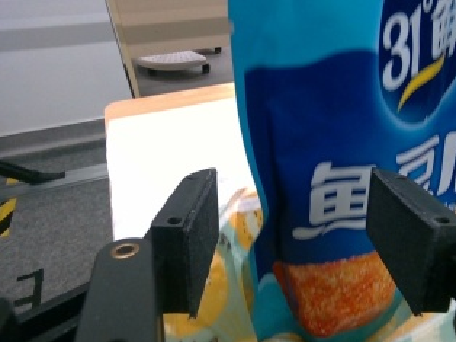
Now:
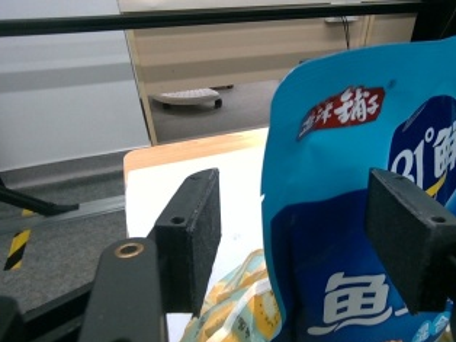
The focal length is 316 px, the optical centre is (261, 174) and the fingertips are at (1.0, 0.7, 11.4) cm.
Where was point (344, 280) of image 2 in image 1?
[332, 173]
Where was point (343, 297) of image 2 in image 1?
[331, 194]
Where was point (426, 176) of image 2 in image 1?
[422, 53]
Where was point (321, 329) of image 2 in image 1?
[307, 232]
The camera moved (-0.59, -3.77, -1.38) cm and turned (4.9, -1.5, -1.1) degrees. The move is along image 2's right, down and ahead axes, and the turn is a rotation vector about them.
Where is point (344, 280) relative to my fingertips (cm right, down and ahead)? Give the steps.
Same point in image 1: (332, 173)
Lens distortion: small
With the camera's turn undone = (332, 173) rotated by (-4.9, 1.5, 1.1) degrees = (341, 202)
Parallax in y = 202 - 280 = -78 px
Pixels from centre = 202 - 174 = 28 px
Depth = (focal length × move down - pixels from centre × move ahead) / parallax = (316 × (-3.77) - 28 × (-1.38)) / (-78) = (-1191.32 - (-38.64)) / (-78) = -1152.68 / (-78) = 14.8 cm
Right of the camera = (x - centre x) × depth / focal length = (344 - 261) × 14.8 / 316 = 3.9 cm
Down from the camera = (y - centre y) × depth / focal length = (280 - 174) × 14.8 / 316 = 5.0 cm
Offset = (right, down, depth) - fingertips = (3.9, 5.0, 14.8) - (1.0, 0.7, 11.4) = (2.9, 4.3, 3.4) cm
Between the fingers? no
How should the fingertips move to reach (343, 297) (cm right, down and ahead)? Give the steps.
Same point in image 1: (331, 194)
Lens distortion: small
With the camera's turn undone = (331, 194) rotated by (-4.9, 1.5, 1.1) degrees = (340, 223)
Parallax in y = 223 - 297 = -74 px
Pixels from centre = 223 - 174 = 49 px
Depth = (focal length × move down - pixels from centre × move ahead) / parallax = (316 × (-3.77) - 49 × (-1.38)) / (-74) = (-1191.32 - (-67.62)) / (-74) = -1123.7 / (-74) = 15.2 cm
Right of the camera = (x - centre x) × depth / focal length = (343 - 261) × 15.2 / 316 = 3.9 cm
Down from the camera = (y - centre y) × depth / focal length = (297 - 174) × 15.2 / 316 = 5.9 cm
Offset = (right, down, depth) - fingertips = (3.9, 5.9, 15.2) - (1.0, 0.7, 11.4) = (2.9, 5.2, 3.8) cm
Between the fingers? no
